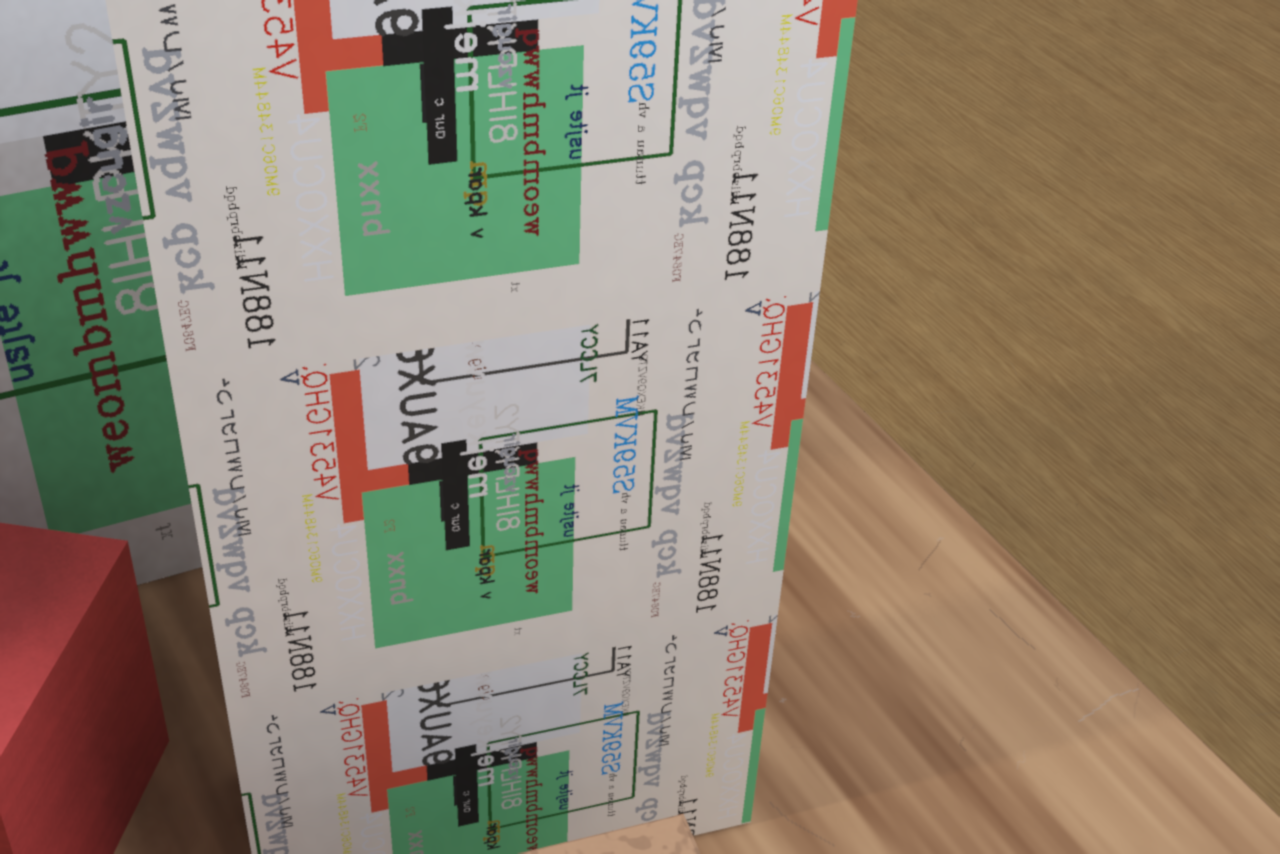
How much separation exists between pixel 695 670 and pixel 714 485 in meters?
0.039

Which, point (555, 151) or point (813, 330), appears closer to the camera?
point (555, 151)

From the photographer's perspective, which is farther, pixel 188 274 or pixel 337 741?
pixel 337 741

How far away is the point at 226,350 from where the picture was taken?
20.5 centimetres

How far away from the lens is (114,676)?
28.0 cm

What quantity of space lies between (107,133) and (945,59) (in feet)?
8.076

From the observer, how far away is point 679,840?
0.782ft

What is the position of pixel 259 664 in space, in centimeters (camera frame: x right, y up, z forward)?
(-5.5, -3.4, 23.9)

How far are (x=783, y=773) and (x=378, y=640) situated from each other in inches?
3.89

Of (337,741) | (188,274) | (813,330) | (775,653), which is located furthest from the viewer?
(775,653)

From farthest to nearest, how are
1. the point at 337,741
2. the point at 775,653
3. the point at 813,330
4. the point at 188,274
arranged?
the point at 775,653, the point at 337,741, the point at 813,330, the point at 188,274

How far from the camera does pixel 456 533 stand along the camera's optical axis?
0.235m

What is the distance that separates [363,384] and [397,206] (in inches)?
1.04

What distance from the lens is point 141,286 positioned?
0.300m

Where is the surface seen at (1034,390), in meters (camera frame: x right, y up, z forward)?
(0.462, 0.043, 1.952)

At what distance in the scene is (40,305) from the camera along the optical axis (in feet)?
0.963

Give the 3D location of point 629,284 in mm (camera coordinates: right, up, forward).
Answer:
(-1, 19, 217)

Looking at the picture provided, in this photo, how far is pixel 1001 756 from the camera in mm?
315

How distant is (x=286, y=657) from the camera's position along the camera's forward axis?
24.0 centimetres

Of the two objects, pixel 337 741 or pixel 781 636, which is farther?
pixel 781 636

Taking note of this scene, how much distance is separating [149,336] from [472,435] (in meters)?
0.108

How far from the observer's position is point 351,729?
25.3cm
